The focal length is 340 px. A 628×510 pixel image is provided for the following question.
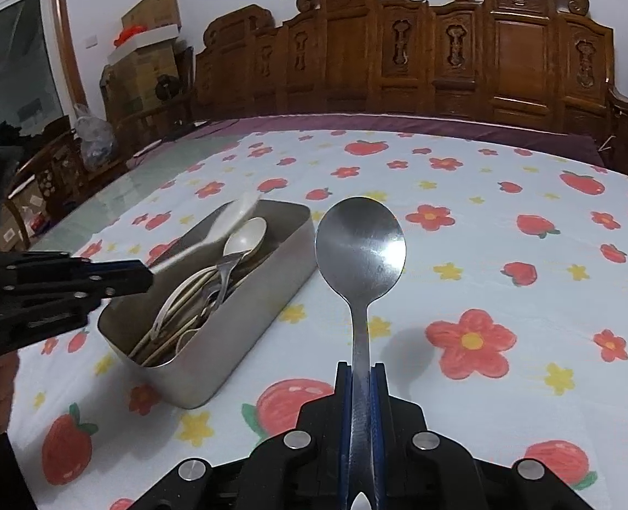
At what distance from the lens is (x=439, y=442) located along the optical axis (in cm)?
7.0

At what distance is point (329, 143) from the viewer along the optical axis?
2.149 feet

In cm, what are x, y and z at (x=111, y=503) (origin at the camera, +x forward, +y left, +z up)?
(16.3, 15.9, -17.1)

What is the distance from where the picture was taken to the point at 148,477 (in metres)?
0.180

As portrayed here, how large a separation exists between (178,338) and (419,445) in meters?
0.264

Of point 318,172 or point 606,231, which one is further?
point 318,172

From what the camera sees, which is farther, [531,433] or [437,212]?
[437,212]

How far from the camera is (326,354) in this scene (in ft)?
0.802

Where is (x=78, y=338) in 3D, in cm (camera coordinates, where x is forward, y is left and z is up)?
(31.8, 28.3, -8.7)

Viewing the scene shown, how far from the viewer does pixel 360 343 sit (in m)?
0.127

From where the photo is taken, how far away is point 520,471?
0.175 feet

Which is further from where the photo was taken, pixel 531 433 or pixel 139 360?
pixel 139 360

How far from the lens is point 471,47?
0.967m

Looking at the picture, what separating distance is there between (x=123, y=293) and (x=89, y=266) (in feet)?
0.121

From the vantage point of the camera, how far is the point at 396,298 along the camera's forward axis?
27.7 cm

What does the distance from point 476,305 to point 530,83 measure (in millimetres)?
1093

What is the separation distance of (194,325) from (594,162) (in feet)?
3.380

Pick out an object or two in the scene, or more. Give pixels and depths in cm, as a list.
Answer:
- tray (253,306): 25.8 cm
- metal spoon (360,250): 15.2 cm
